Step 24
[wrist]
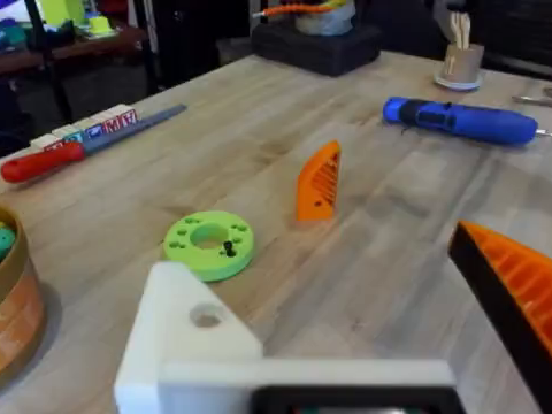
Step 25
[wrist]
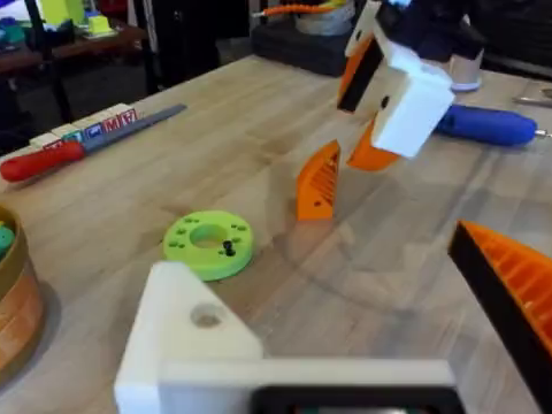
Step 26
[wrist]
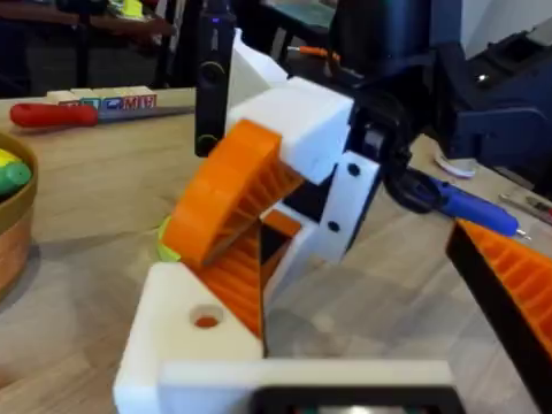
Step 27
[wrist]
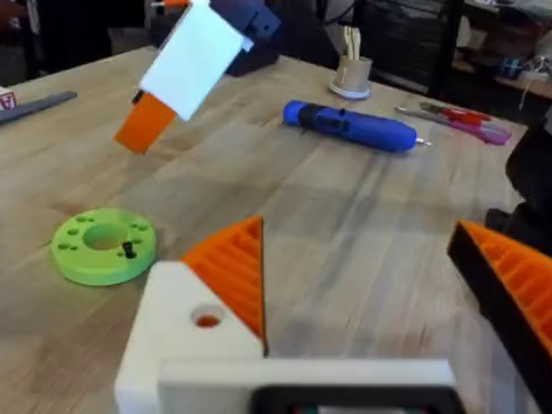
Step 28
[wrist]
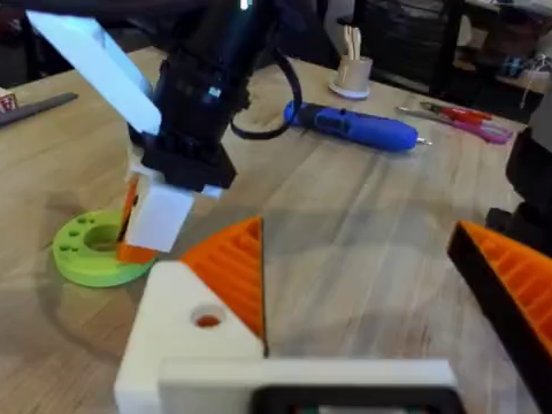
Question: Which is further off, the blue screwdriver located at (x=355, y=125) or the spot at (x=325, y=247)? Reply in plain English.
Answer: The blue screwdriver located at (x=355, y=125), I'd say.

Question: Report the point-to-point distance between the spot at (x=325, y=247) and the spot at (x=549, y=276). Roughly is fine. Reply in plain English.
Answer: Roughly 0.32 m in a straight line.

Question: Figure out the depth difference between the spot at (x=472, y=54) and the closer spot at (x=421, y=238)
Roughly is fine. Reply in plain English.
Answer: 1.20 m, approximately.

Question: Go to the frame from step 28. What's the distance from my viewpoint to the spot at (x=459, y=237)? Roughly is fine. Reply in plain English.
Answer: I'd estimate 0.16 m.

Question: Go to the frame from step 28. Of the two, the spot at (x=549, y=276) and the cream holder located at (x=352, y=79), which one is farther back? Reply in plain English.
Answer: The cream holder located at (x=352, y=79).

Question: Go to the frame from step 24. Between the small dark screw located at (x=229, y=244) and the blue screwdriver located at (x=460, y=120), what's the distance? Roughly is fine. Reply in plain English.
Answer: Around 0.40 m.

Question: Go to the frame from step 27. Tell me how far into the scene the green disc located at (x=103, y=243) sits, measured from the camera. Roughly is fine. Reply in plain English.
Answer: About 0.39 m from the camera.

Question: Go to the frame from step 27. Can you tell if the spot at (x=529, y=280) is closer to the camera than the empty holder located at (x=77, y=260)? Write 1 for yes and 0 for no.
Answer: 1

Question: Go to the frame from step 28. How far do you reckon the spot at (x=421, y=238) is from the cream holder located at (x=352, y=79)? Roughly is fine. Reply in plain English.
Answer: Straight line: 0.41 m.

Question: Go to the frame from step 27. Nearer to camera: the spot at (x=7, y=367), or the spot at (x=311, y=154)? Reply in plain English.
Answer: The spot at (x=7, y=367).

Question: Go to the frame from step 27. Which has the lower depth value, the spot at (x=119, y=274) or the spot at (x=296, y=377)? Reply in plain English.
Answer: The spot at (x=296, y=377), it seems.

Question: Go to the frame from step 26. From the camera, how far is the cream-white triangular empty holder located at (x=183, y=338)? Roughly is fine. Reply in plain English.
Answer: About 0.10 m.

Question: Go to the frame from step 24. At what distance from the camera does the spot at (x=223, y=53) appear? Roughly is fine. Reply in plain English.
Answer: It's about 2.53 m away.

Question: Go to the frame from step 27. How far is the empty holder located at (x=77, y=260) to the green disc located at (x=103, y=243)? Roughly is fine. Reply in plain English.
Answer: That's roughly 0.04 m.

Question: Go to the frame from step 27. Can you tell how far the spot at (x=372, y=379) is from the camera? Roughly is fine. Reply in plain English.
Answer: Its depth is about 0.09 m.

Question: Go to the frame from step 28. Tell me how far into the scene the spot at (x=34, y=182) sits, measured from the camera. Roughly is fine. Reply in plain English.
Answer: That's 0.45 m.

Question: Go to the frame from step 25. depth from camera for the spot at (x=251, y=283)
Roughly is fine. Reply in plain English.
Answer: About 0.39 m.

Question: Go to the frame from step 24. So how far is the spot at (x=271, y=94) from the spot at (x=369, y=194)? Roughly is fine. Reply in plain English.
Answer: Just about 0.33 m.

